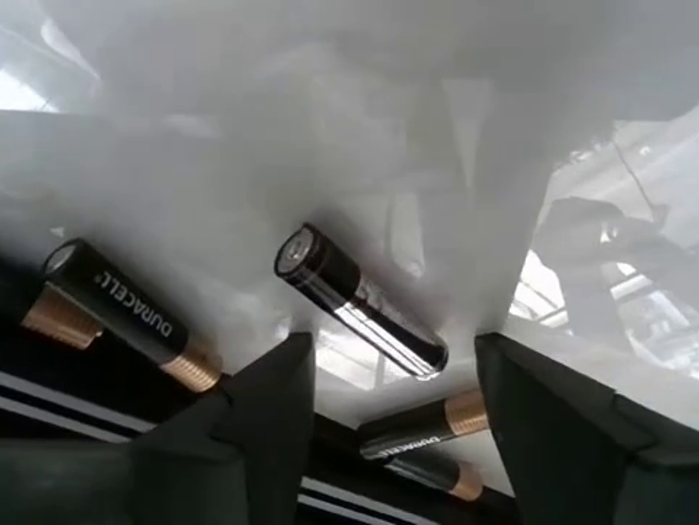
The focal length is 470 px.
<question>Can you tell how far the black-and-copper branded battery at <133, 315> is from the camera? Spell it out.</question>
<answer>ninety-four millimetres</answer>
<question>how far is it the black-and-copper branded battery at <133, 315> to the point at <606, 123>
Spell it out.</question>
<answer>ninety millimetres</answer>
<question>Depth ordering question: the point at <669, 479> in front of the point at <606, 123> relative to the camera? (yes/no)</question>
<answer>yes</answer>
